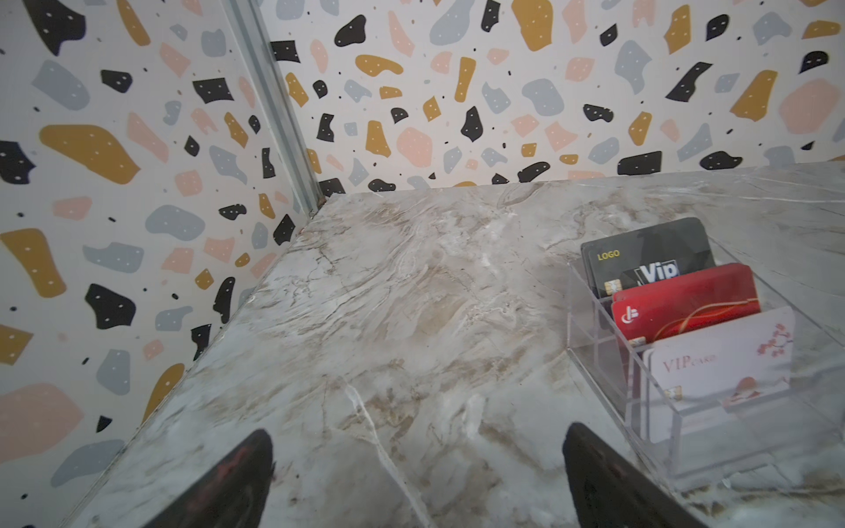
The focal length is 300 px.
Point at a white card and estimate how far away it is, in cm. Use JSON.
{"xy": [729, 361], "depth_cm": 16.3}
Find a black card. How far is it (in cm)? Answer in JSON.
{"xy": [632, 259], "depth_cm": 20.1}
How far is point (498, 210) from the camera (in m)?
0.399
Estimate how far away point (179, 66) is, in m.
0.325
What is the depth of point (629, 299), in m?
0.178
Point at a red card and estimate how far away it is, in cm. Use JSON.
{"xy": [658, 310], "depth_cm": 17.9}
